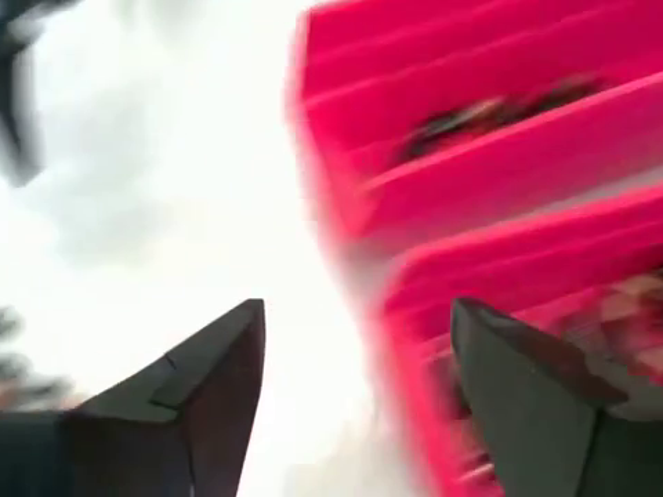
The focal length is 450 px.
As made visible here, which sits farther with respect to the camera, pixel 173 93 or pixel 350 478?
pixel 173 93

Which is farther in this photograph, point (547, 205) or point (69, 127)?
point (69, 127)

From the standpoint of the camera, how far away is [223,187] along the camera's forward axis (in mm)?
297

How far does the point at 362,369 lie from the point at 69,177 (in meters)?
0.25

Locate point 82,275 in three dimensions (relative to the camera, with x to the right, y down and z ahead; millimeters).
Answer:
(-158, 17, 279)

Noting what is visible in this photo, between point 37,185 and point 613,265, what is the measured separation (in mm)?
364

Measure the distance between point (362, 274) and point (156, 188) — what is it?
0.15m

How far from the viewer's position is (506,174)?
20.3cm

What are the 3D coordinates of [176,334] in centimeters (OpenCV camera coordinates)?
(-9.0, 5.0, 25.6)

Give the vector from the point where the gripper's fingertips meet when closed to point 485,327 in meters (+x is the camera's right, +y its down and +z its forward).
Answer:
(0.023, -0.002, -0.021)

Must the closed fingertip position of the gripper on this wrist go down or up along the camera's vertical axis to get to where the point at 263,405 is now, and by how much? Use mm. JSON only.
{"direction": "down", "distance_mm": 64}

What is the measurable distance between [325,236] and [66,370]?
169mm

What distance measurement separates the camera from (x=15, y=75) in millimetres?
219

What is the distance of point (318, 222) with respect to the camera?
278 millimetres

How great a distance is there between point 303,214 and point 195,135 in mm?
107

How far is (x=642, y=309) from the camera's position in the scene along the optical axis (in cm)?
23.1

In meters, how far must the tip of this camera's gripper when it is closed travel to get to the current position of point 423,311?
0.09

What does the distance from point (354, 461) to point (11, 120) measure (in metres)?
0.25

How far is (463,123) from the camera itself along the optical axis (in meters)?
0.28

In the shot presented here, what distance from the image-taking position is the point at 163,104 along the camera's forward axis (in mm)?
338

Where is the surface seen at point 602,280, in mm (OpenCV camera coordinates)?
(138, 16, 232)

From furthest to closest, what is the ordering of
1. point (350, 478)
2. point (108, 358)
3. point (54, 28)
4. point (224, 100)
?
point (54, 28), point (224, 100), point (108, 358), point (350, 478)

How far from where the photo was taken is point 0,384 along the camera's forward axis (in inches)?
9.74

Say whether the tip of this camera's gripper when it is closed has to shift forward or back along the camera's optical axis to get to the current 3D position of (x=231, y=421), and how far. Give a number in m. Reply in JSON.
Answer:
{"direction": "back", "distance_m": 0.032}

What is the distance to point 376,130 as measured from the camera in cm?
28.2

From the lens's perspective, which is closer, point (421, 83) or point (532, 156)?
point (532, 156)

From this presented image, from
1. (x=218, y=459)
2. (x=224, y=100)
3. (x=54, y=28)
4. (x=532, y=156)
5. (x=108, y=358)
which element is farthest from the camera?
(x=54, y=28)
